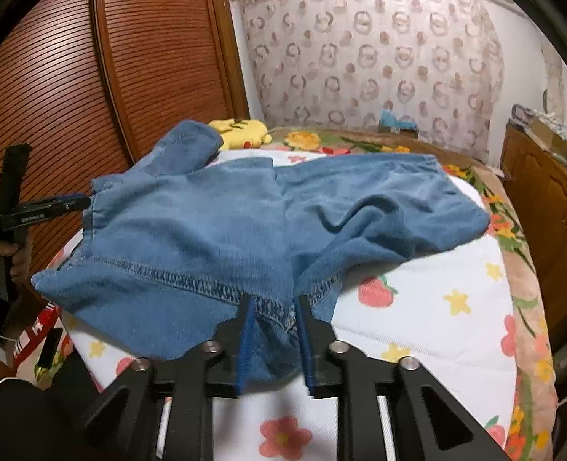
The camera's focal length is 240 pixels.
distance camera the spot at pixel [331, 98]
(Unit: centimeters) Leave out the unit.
179.7

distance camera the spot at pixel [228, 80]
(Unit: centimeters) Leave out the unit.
109.8

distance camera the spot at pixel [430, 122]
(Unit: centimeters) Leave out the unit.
153.4

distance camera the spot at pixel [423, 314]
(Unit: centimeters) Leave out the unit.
16.0

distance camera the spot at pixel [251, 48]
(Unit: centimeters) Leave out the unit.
171.8

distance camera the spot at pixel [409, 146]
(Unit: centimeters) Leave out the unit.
110.3

